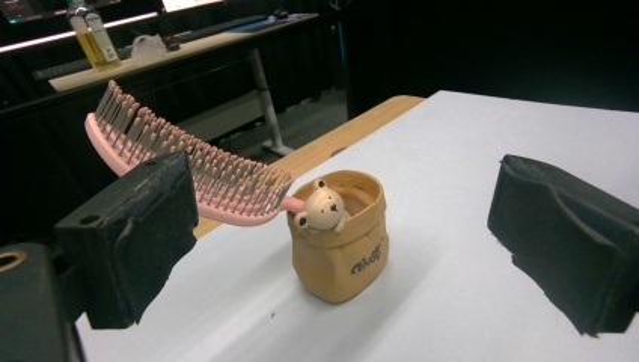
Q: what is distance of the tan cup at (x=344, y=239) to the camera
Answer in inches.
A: Its depth is about 9.1in.
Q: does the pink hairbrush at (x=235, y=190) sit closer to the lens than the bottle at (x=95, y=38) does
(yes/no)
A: Yes
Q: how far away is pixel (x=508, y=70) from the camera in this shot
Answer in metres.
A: It's 1.061m away.
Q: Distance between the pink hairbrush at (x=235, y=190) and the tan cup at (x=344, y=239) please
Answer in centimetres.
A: About 8.4cm, straight-line.
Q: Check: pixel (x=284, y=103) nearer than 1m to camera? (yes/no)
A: No
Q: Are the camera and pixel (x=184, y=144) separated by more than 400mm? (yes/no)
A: No
